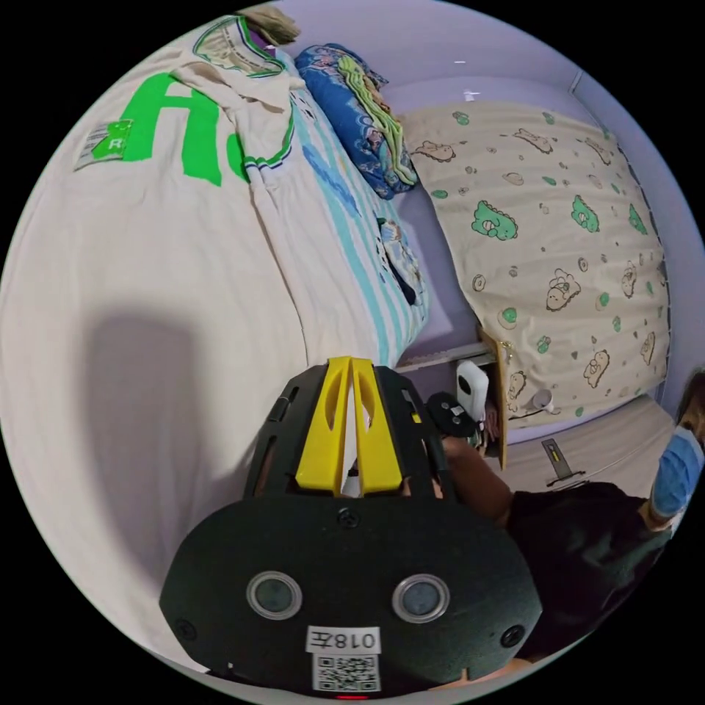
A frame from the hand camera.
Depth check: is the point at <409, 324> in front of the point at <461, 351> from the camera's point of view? yes
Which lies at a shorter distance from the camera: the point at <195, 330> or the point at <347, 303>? the point at <195, 330>
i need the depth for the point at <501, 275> about 96.1cm
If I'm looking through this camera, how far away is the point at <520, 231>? about 82.1cm
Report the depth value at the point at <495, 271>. about 96.6cm
